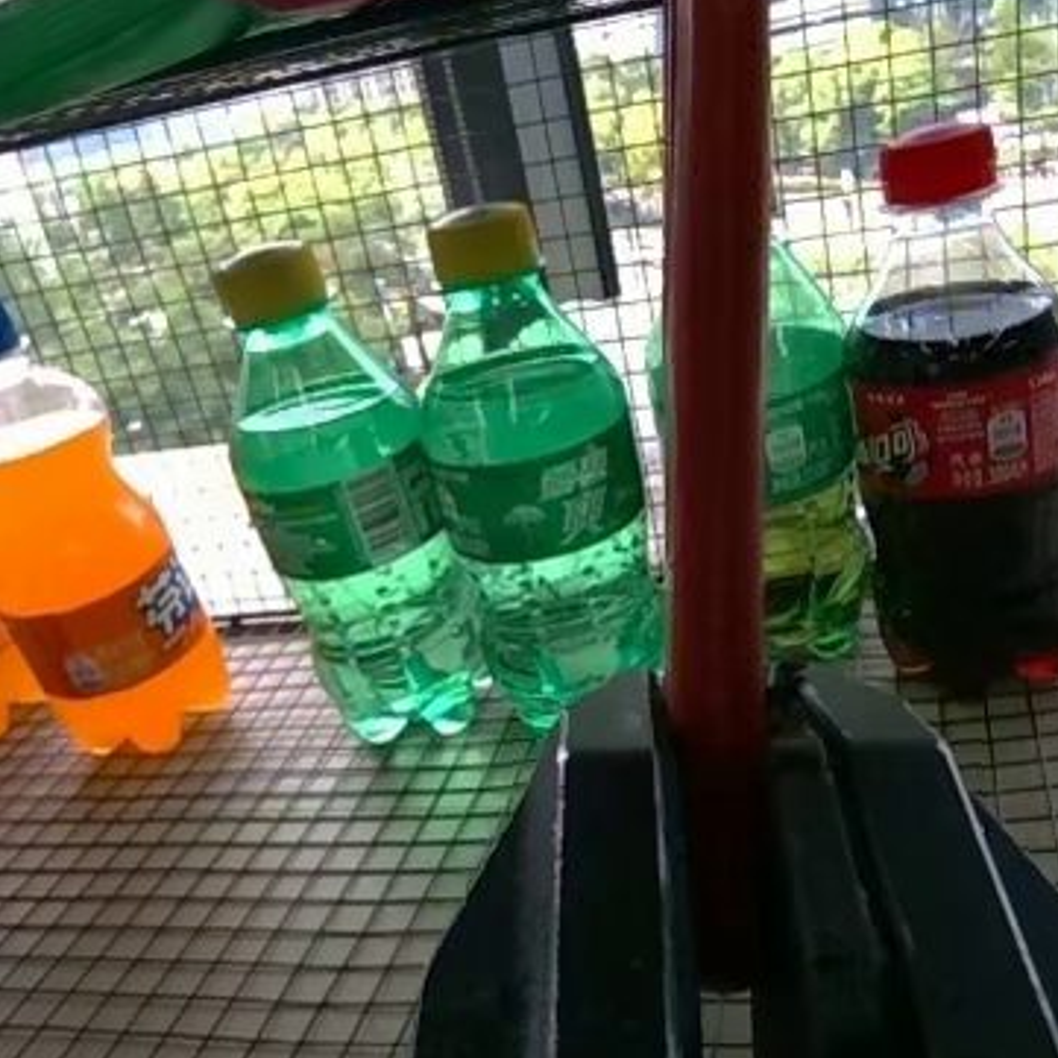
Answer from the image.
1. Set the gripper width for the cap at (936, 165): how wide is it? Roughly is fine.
Probably around 3 cm.
